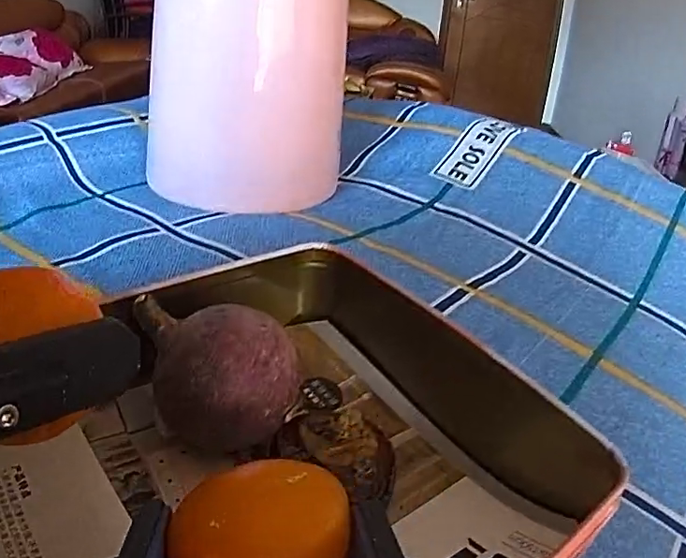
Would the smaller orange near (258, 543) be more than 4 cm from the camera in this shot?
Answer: yes
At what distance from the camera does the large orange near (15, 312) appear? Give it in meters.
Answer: 0.114 m
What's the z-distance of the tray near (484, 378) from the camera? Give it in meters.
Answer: 0.185 m
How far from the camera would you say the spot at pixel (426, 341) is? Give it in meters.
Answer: 0.205 m
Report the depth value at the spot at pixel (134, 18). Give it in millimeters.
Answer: 3473 mm
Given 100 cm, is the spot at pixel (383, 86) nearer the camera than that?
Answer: no
